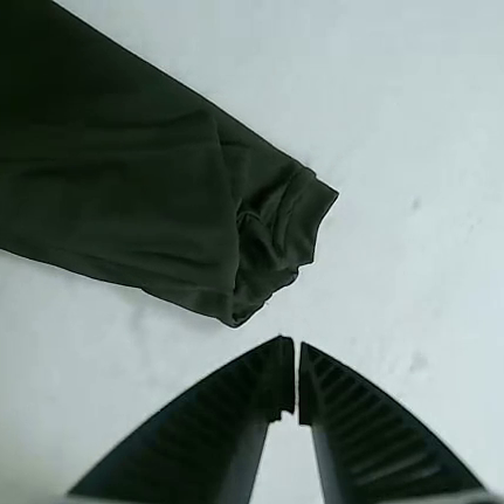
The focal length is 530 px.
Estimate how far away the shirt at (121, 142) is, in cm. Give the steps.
Physical span ≈ 12.2 cm
Endpoints: (79, 273), (148, 63)
Span in the image = √((148 - 79)² + (273 - 63)²) = 221 px
Depth = focal length × physical span / span in the image = 530 × 12.2 / 221 = 29.3 cm
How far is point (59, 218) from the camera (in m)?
0.279
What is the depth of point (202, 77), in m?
0.305
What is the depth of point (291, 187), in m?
0.307
